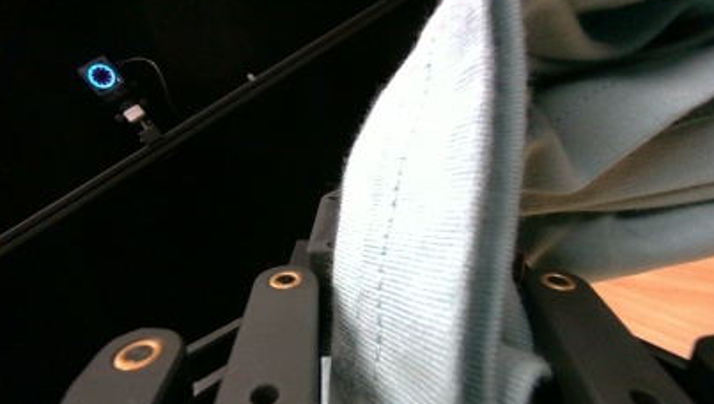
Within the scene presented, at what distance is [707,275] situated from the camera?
0.293 m

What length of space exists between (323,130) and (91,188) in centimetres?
61.5

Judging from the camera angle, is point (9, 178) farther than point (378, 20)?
No

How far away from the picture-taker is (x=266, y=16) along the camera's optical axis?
40.70 inches

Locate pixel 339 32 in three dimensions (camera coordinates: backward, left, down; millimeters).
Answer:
(-1103, 50, -485)

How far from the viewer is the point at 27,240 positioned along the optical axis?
91.6 centimetres

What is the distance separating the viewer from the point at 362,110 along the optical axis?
117.8 cm

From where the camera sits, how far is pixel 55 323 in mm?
982

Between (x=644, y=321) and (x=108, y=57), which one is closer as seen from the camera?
(x=644, y=321)

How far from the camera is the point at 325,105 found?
1.131 m

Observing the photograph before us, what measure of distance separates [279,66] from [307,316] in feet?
3.557

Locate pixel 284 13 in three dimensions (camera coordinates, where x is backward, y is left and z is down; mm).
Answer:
(-1049, 197, -515)

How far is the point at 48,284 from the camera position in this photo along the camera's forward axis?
955 millimetres

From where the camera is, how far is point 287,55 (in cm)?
107.4

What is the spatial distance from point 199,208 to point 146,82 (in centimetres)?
34.4

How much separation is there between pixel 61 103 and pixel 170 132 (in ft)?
0.791

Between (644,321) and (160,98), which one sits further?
(160,98)
